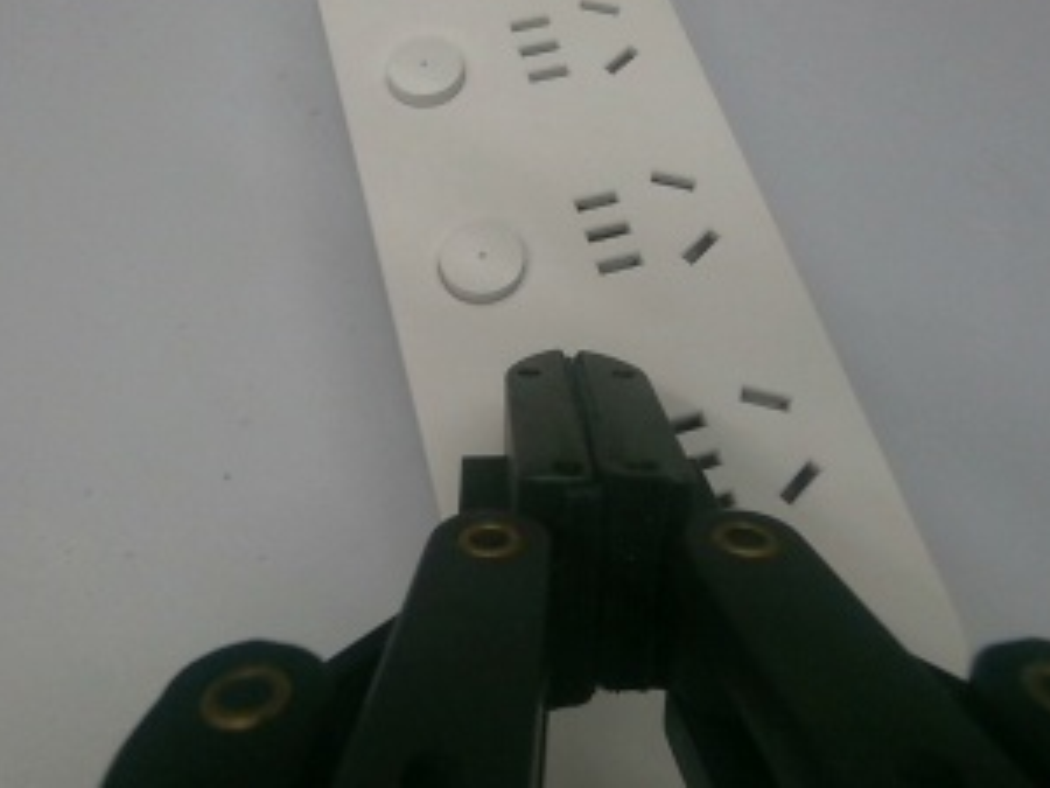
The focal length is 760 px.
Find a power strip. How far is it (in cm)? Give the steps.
Pixel: (575, 236)
Endpoints: (418, 408), (781, 243)
Size in pixels = sqrt((781 - 418)^2 + (408 - 243)^2) = 399 px
True size: about 6.7 cm
Depth = focal length * true size / size in pixels = 760 * 6.7 / 399 = 12.8 cm
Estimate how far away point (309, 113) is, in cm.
18.0
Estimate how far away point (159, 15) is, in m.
0.193
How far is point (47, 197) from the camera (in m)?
0.172
